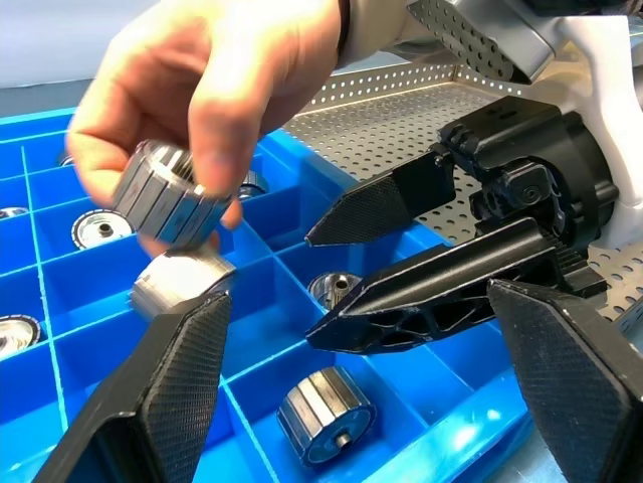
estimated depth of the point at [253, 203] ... 25.3 cm
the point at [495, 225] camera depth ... 15.7 cm
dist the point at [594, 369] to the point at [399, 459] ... 6.6 cm
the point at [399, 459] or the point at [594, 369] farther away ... the point at [399, 459]
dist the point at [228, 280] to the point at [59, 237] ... 15.3 cm
